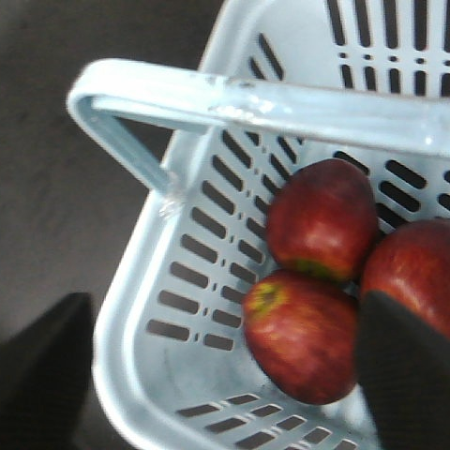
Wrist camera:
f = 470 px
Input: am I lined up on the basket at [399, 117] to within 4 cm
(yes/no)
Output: no
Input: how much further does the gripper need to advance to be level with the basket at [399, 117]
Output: approximately 1.0 cm
